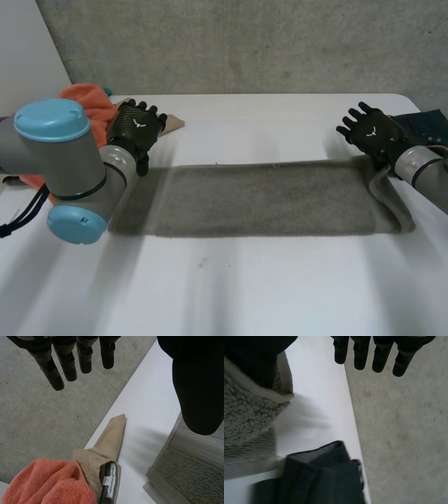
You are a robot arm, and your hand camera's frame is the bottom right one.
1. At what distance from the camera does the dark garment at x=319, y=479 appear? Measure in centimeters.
About 11.3 centimeters
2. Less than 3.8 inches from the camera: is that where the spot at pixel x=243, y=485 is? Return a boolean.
False
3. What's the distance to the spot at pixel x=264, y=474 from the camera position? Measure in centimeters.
About 16.5 centimeters
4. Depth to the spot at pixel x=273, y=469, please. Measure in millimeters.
About 178 millimeters
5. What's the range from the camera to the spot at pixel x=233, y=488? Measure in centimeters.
About 13.4 centimeters
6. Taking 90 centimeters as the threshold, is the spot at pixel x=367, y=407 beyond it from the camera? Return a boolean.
False
